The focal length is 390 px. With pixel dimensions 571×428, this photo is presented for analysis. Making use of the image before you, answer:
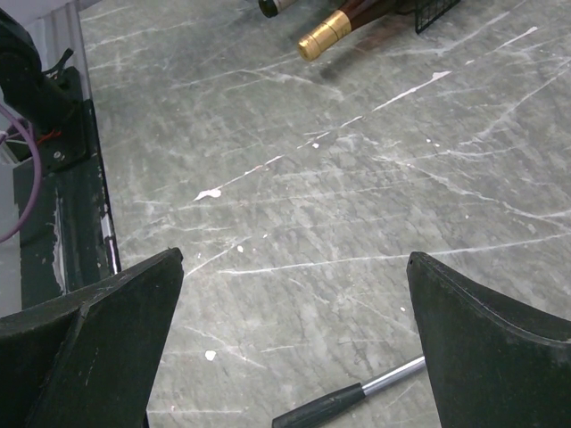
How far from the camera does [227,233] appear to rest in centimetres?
41.9

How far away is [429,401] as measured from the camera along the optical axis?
0.978 feet

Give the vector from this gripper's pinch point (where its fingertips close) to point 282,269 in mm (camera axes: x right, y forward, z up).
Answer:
(-6, 233, -37)

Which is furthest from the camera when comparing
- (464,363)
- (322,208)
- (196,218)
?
(196,218)

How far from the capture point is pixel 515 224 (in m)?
0.337

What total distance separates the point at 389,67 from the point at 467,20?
0.113 metres

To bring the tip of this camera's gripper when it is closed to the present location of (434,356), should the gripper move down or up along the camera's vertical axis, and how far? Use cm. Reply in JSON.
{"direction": "down", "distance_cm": 2.6}

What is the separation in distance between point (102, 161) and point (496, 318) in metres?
0.540

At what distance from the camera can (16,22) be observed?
0.490 meters

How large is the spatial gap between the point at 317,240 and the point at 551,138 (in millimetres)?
251

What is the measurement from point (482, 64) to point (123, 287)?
0.453m

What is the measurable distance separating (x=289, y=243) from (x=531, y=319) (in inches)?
12.52

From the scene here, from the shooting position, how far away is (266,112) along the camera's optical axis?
480mm

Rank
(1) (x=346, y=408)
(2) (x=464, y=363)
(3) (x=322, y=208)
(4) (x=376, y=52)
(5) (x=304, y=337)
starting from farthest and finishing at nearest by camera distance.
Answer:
(4) (x=376, y=52) > (3) (x=322, y=208) > (5) (x=304, y=337) > (1) (x=346, y=408) > (2) (x=464, y=363)

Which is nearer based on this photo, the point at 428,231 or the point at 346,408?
the point at 346,408

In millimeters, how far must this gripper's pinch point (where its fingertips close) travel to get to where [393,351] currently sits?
217

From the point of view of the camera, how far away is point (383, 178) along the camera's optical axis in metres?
0.395

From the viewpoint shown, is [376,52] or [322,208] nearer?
[322,208]

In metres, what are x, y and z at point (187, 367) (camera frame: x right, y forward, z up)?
(-0.091, 0.367, -0.144)

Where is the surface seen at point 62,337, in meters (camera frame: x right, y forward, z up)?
(-0.045, 0.081, -0.025)

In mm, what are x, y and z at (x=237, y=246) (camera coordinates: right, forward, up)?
(-49, 409, -34)

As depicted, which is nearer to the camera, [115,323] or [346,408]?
[115,323]

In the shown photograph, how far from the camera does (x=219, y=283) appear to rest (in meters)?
0.396

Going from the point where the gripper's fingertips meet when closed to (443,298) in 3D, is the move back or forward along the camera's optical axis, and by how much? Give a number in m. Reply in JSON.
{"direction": "back", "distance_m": 0.043}

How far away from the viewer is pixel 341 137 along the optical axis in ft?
1.417

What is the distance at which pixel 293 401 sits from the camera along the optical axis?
327 mm

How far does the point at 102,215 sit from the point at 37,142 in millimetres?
181
